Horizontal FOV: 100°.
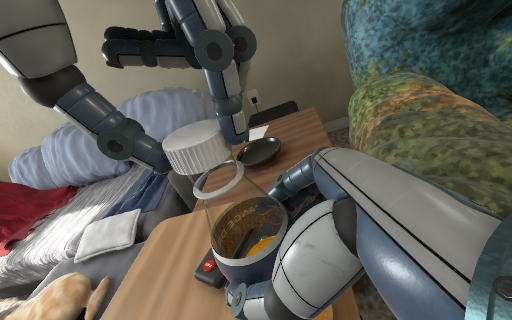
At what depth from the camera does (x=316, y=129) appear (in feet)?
2.447

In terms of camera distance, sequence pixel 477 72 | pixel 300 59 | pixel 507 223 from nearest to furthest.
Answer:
1. pixel 507 223
2. pixel 477 72
3. pixel 300 59

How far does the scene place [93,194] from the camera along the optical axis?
4.783 feet

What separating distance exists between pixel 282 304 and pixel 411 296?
0.052m

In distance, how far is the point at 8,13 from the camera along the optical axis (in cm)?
6.9

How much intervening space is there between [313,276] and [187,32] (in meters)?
0.104

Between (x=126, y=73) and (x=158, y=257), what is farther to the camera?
(x=126, y=73)

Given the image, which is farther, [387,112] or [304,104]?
[304,104]

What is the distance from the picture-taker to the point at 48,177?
1.718m

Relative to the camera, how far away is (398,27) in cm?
53.6

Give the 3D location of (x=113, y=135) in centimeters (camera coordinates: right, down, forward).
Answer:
(-6.8, -1.2, 10.2)

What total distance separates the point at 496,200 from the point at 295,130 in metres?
0.608

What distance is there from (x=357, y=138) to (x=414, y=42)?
30.1 centimetres

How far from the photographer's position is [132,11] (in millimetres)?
1437

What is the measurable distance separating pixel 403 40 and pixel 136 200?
3.990 feet

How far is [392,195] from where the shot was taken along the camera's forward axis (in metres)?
0.066

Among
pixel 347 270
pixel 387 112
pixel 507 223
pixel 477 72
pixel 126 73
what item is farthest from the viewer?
pixel 126 73

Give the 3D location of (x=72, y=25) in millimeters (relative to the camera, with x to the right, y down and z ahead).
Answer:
(-1296, -950, 1511)

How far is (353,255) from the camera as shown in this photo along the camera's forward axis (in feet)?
0.238

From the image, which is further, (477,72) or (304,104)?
(304,104)

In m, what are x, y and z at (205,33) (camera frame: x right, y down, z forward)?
(-0.020, -0.049, 0.083)

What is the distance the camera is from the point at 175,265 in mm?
335

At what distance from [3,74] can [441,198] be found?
2.792 meters
